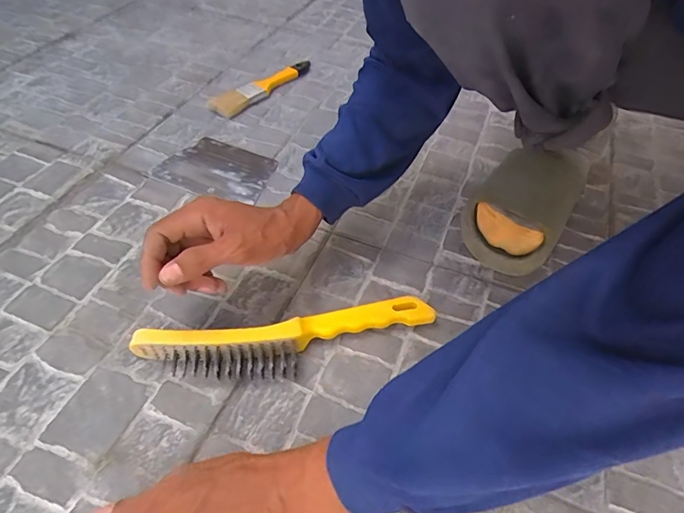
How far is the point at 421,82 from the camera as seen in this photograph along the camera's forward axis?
1.344ft

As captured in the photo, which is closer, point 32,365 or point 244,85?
point 32,365

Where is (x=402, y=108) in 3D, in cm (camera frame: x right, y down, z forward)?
(5.7, -13.8, 41.6)

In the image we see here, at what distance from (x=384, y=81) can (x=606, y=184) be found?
1.123 ft

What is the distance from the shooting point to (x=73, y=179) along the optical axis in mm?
554

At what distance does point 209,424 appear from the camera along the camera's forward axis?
0.366m

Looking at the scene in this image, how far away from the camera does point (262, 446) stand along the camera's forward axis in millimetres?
355

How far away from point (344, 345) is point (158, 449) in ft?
0.551

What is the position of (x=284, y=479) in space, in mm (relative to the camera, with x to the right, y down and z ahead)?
(-36, 143, 291)

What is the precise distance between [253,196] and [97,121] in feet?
0.891

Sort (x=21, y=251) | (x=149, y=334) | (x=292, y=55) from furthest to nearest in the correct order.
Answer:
(x=292, y=55) > (x=21, y=251) > (x=149, y=334)

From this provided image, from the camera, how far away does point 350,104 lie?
16.90 inches

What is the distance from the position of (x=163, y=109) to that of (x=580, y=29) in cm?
57.9

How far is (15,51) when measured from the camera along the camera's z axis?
0.753m

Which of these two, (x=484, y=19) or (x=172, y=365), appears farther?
(x=172, y=365)

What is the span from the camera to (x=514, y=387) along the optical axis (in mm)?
203

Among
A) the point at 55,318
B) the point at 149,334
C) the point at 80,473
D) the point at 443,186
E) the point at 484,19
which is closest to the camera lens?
the point at 484,19

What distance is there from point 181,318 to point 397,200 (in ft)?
0.918

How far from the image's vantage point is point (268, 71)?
0.728 metres

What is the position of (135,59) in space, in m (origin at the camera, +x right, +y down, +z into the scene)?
(-0.334, -0.320, 0.753)

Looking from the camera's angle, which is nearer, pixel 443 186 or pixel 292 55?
pixel 443 186

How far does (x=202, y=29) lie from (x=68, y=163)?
401 millimetres

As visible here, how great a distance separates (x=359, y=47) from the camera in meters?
0.795
